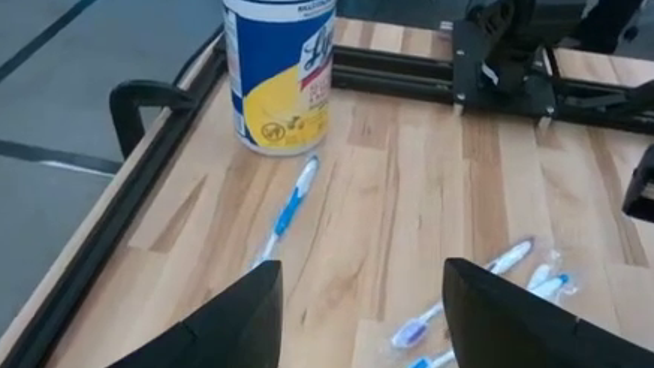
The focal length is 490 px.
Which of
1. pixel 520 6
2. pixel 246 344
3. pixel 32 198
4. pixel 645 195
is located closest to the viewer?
pixel 246 344

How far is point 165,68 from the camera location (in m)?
2.150

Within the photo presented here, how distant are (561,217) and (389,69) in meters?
0.288

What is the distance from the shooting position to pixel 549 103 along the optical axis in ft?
1.922

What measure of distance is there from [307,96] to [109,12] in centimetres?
240.5

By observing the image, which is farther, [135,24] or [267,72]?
[135,24]

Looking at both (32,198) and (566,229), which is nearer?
(566,229)

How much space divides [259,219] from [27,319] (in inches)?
8.15

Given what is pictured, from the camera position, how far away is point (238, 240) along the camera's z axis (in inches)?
17.78

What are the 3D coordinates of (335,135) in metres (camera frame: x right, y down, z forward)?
(0.010, -0.057, 0.566)

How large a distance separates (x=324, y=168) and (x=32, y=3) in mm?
2656

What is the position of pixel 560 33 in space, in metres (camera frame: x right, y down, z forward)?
(0.254, -0.164, 0.525)

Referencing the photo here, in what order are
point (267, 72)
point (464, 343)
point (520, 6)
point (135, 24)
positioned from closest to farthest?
point (464, 343) < point (267, 72) < point (520, 6) < point (135, 24)

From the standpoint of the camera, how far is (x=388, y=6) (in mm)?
2483

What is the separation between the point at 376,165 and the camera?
0.533m

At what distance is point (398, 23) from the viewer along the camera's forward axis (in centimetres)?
234.6

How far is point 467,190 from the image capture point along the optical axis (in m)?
0.514

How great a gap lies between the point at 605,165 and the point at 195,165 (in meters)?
0.462

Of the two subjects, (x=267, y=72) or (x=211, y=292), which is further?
(x=267, y=72)

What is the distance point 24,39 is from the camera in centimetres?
226.2

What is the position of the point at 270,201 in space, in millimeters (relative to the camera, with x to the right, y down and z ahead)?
(-57, 17, 488)

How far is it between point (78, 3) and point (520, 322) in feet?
9.655

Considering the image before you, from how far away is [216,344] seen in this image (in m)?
0.066
